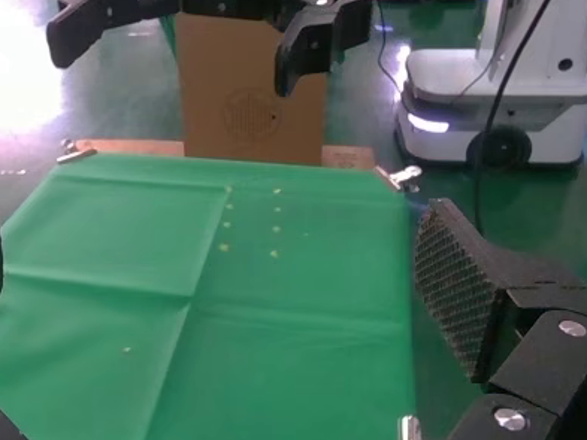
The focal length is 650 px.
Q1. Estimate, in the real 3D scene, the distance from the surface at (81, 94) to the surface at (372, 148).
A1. 1276mm

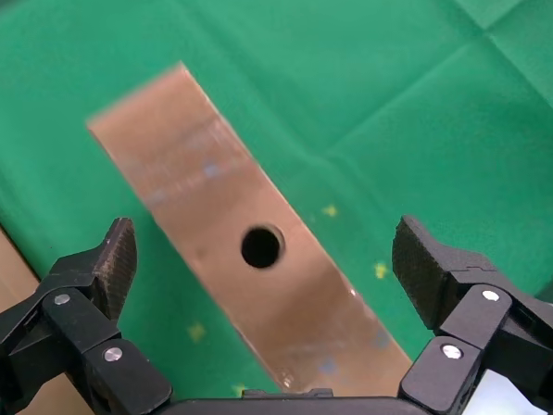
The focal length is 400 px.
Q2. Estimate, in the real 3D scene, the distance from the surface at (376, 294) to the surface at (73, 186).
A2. 321mm

